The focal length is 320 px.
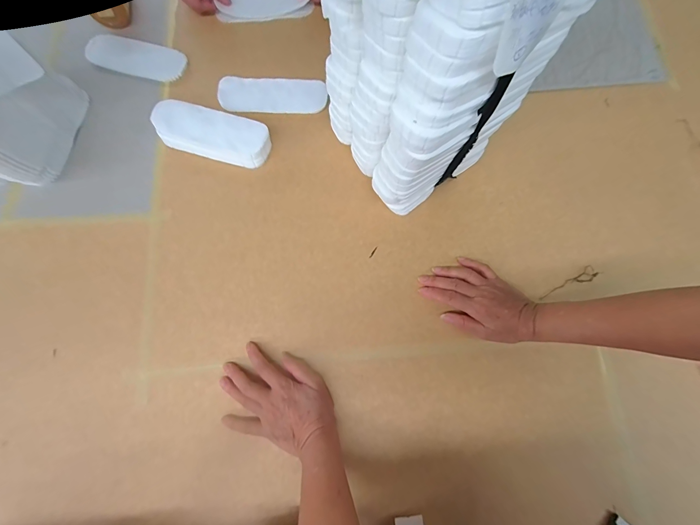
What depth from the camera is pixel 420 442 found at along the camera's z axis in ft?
1.402

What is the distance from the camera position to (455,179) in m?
0.526

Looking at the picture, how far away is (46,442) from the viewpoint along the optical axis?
431 mm

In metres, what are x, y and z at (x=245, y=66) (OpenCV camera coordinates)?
(-0.192, -0.361, 0.588)

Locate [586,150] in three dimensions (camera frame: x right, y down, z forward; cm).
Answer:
(40.5, -19.1, 54.7)

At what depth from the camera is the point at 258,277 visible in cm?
49.3

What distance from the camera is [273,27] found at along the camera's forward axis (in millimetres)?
601

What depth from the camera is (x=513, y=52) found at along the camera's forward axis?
277mm

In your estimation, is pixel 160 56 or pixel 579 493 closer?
pixel 579 493

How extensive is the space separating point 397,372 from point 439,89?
1.162 ft

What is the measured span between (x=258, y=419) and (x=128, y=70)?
640 mm

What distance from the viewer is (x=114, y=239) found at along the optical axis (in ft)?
1.653

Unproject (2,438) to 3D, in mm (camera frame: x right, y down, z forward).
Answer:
(-465, 235, 428)

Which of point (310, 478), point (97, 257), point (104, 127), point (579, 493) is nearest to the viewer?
point (310, 478)

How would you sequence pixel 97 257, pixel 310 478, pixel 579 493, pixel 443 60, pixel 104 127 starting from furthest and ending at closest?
pixel 104 127
pixel 97 257
pixel 579 493
pixel 310 478
pixel 443 60

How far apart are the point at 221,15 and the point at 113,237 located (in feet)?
1.472

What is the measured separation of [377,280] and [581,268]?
31.0 centimetres

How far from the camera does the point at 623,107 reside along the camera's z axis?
0.556 metres

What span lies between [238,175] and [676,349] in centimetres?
59.8

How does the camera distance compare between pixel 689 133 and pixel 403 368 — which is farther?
pixel 689 133

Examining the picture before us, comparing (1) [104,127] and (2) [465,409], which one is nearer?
(2) [465,409]

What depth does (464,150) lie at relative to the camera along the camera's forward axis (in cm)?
42.7

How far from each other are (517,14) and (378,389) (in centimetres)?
43.3
